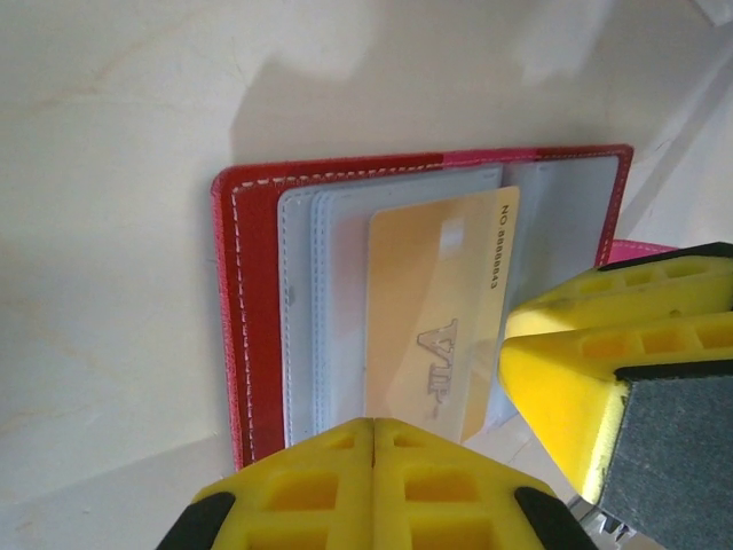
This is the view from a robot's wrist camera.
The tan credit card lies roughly 4.8cm from the fingertips.
